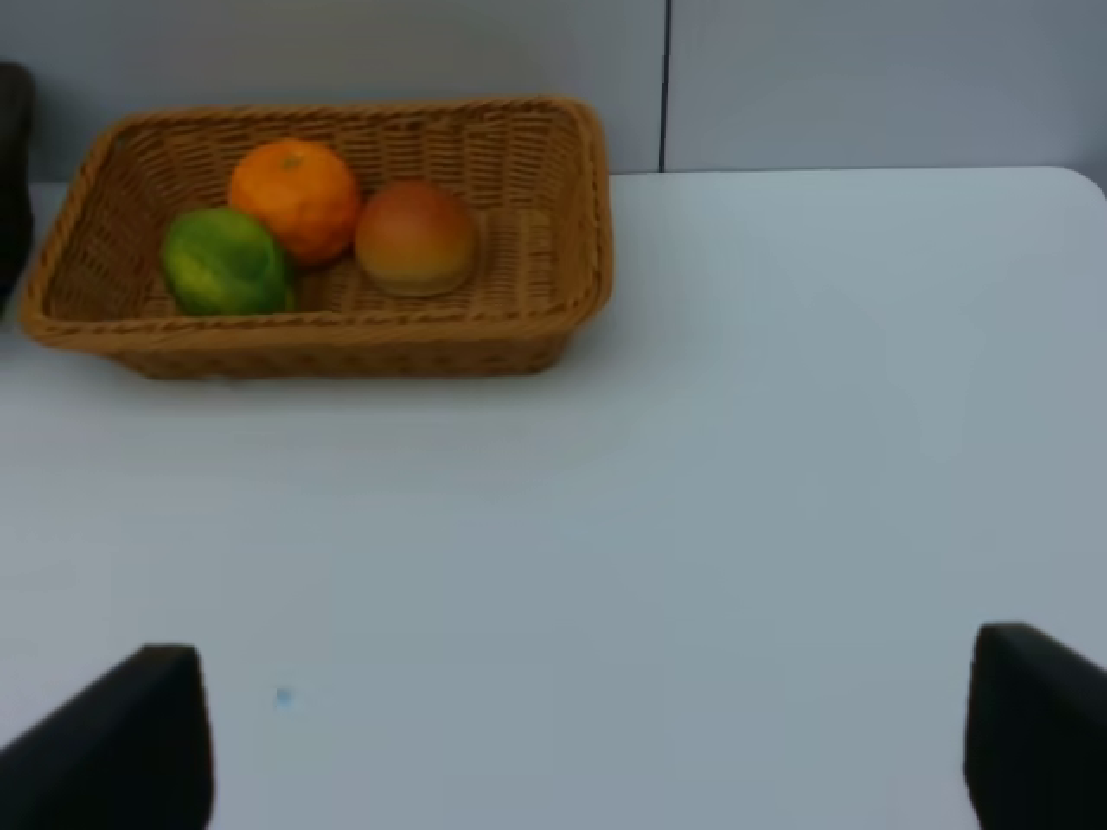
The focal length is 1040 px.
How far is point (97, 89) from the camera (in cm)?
63.5
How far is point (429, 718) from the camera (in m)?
0.437
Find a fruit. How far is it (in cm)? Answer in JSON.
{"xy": [289, 182], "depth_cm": 57.5}
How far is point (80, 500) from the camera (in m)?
0.526
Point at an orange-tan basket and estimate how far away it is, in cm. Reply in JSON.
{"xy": [524, 159], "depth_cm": 62.6}
